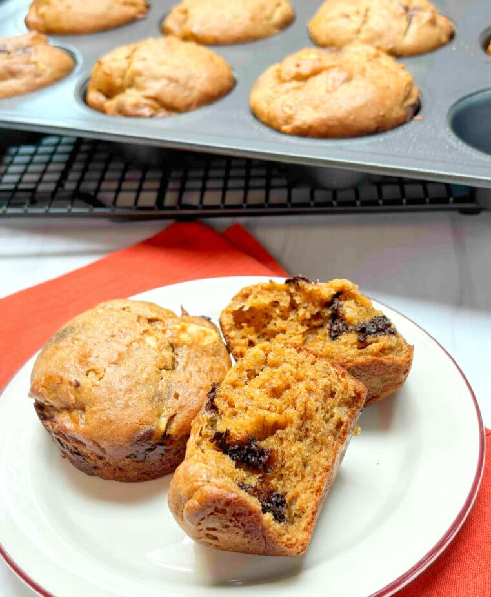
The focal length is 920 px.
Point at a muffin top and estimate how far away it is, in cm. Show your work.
Pixel: (128, 375)
Opposite edges: (31, 396), (227, 352)
Apparent size = √((227 - 31)² + (396 - 352)²) = 201 px
Actual size ≈ 6.9 cm
Depth = focal length × actual size / apparent size = 920 × 6.9 / 201 = 31.6 cm
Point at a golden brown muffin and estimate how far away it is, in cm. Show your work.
Pixel: (267, 452)
Opposite edges: (213, 546), (319, 359)
Apparent size = √((319 - 213)² + (546 - 359)²) = 215 px
Actual size ≈ 6.7 cm
Depth = focal length × actual size / apparent size = 920 × 6.7 / 215 = 28.7 cm
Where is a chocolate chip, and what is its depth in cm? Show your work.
Pixel: (244, 451)
Opposite edges: (212, 437), (270, 463)
Apparent size = √((270 - 212)² + (463 - 437)²) = 64 px
Actual size ≈ 1.9 cm
Depth = focal length × actual size / apparent size = 920 × 1.9 / 64 = 27.3 cm
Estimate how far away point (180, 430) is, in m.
0.306
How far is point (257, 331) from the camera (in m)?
0.340
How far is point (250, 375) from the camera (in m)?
0.307
